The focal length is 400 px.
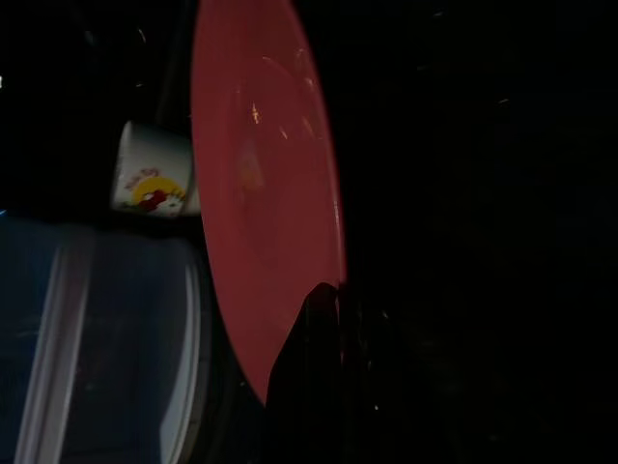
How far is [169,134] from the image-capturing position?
374 mm

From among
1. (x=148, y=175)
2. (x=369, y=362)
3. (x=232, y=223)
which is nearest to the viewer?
(x=369, y=362)

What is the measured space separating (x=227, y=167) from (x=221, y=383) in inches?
6.60

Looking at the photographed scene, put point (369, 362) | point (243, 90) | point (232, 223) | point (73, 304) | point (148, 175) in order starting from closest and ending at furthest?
point (369, 362), point (243, 90), point (232, 223), point (73, 304), point (148, 175)

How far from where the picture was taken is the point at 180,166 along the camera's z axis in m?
0.362

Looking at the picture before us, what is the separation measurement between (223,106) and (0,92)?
0.284 metres

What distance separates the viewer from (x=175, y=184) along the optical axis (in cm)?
36.2

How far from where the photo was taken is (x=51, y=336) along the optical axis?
0.275 m

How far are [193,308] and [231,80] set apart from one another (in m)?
0.199

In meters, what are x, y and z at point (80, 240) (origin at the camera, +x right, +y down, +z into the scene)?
(-0.193, 0.006, 0.325)

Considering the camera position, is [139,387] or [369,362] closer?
[369,362]

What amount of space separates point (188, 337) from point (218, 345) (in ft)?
0.092

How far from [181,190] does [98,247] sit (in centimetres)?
8.6

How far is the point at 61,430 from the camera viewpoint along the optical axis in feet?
0.899

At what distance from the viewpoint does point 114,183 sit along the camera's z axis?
0.377m

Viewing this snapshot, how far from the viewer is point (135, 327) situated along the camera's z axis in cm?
33.7

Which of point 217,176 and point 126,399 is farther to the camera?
point 126,399

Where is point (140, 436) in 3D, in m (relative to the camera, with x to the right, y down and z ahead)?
(-0.147, 0.172, 0.334)

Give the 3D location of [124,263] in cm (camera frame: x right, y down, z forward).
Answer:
(-16.7, 2.7, 34.8)

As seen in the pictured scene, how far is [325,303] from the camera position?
3.68 inches

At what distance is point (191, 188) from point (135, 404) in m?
0.194

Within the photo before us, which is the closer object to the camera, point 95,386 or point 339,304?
point 339,304

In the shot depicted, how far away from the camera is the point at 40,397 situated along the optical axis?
10.56 inches
